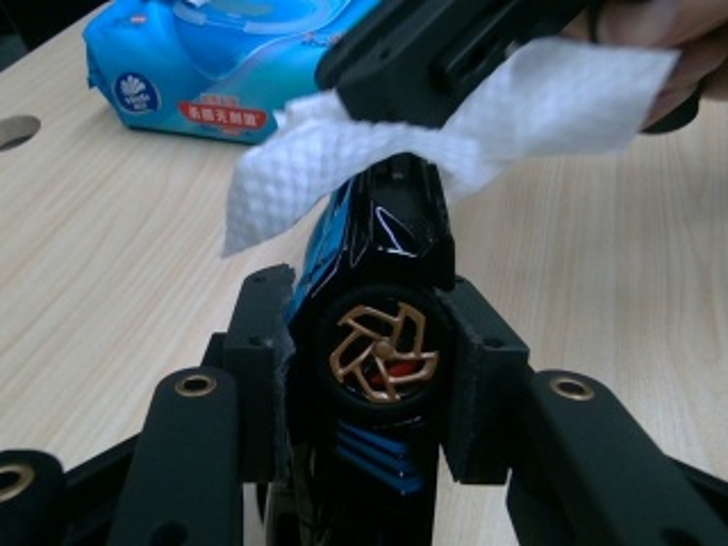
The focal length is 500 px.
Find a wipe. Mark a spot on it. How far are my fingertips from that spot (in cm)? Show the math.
Where the fingertips would meet: at (351, 306), depth ≈ 11.4 cm
Wipe: at (563, 103), depth ≈ 10.4 cm
Ahead = object depth - fingertip depth = 10.4 - 11.4 = -1.0 cm
Right of the fingertips ≈ 4.4 cm
Down from the fingertips ≈ -4.3 cm
Total distance = √(ahead² + right² + down²) = √((-1.0)² + 4.4² + (-4.3)²) = 6.2 cm
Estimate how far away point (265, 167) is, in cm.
10.5
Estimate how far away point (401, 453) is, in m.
0.079
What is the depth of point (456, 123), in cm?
11.2
